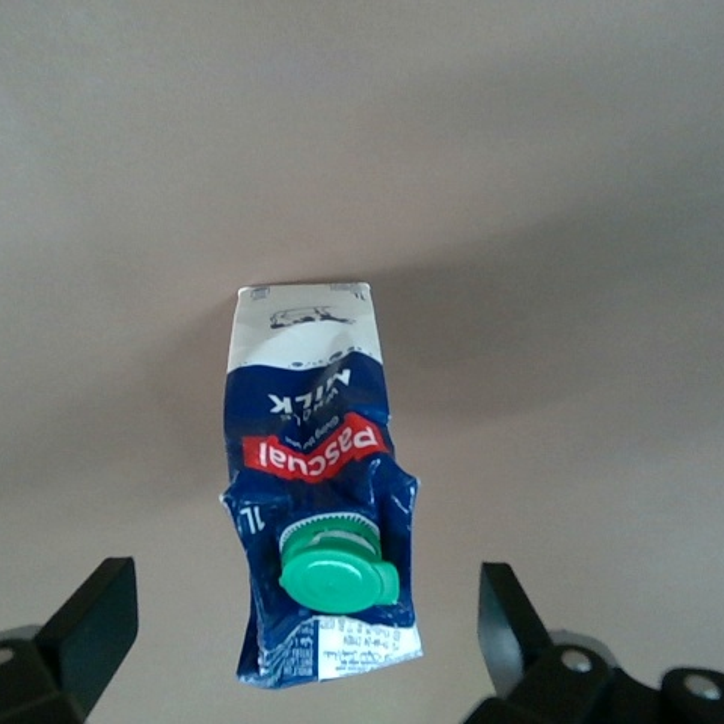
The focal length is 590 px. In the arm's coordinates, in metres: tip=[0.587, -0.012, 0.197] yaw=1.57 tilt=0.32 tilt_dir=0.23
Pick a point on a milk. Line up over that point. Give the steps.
Milk: pixel (315, 453)
Spot straight below the gripper: (313, 566)
Error right in the image ≈ 0.003 m
Error up in the image ≈ 0.012 m
Image right, in the arm's axes = (cos(yaw), sin(yaw)) = (cos(1.57), sin(1.57)) = (0.001, 1.000)
Image up, in the arm's axes = (-sin(yaw), cos(yaw)) = (-1.000, 0.001)
Move = error right × image right + error up × image up = 0.003 × (0.001, 1.000) + 0.012 × (-1.000, 0.001) = (-0.012, 0.003) m
Target = tip + move = (0.587, -0.012) + (-0.012, 0.003) = (0.575, -0.009) m
Length of the move = √((-0.012)² + 0.003²) = 0.012 m
Lined up to begin with (within 0.02 m)? 0.012 < 0.02, so yes
